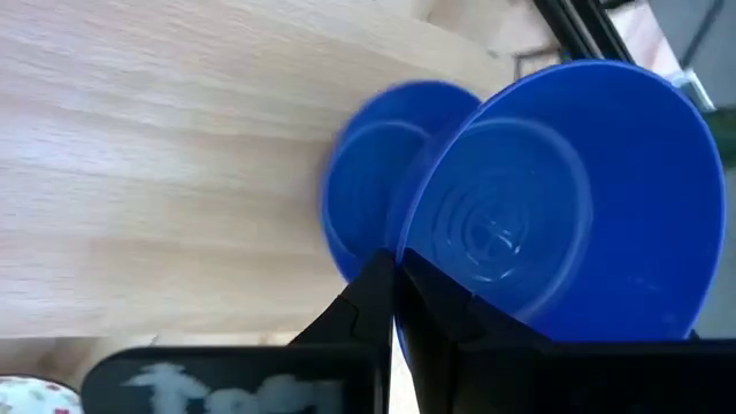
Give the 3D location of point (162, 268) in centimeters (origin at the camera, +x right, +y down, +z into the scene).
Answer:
(-10.0, 3.0, 18.2)

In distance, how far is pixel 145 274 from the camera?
17.9 centimetres

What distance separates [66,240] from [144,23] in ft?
0.34

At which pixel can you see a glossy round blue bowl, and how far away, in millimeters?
(564, 201), 157 millimeters

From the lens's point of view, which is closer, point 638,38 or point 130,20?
point 130,20

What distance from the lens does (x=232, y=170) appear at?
193 mm

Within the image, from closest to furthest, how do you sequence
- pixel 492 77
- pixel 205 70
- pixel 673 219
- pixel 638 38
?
1. pixel 673 219
2. pixel 205 70
3. pixel 492 77
4. pixel 638 38

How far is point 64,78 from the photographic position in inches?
6.30

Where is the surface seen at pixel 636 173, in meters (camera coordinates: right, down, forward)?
(0.103, -0.013, 0.142)

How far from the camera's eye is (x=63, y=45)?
0.16 metres

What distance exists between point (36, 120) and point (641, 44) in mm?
720

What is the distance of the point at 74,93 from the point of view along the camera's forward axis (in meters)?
0.16

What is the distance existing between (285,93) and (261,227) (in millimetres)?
73

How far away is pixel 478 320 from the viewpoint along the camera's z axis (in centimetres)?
6.6

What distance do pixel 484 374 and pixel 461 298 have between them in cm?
2.3

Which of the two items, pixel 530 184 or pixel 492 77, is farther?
pixel 492 77

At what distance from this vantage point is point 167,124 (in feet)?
0.58

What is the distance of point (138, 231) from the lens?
0.18 metres
